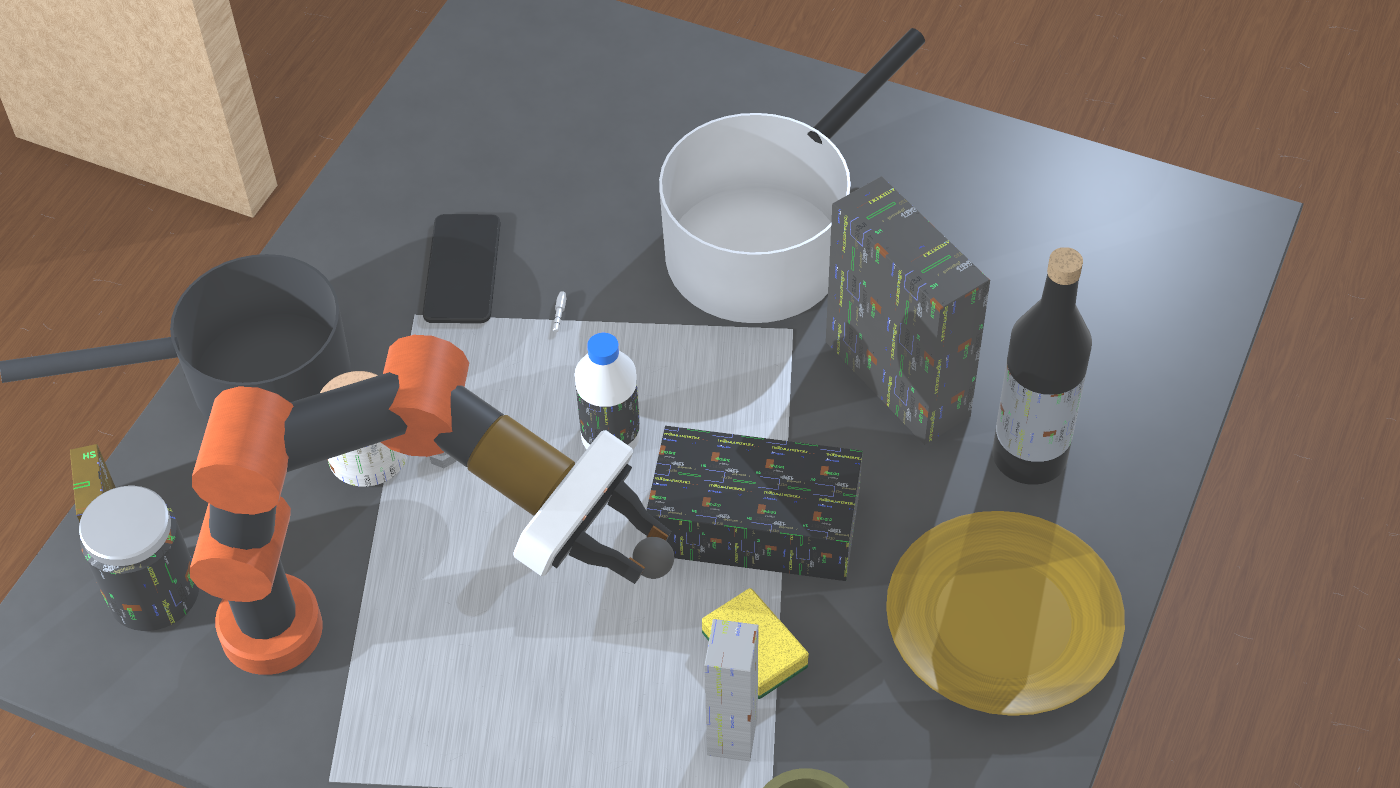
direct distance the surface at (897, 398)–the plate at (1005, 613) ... 26 centimeters
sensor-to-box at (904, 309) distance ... 203 centimeters
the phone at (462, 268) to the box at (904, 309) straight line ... 52 centimeters
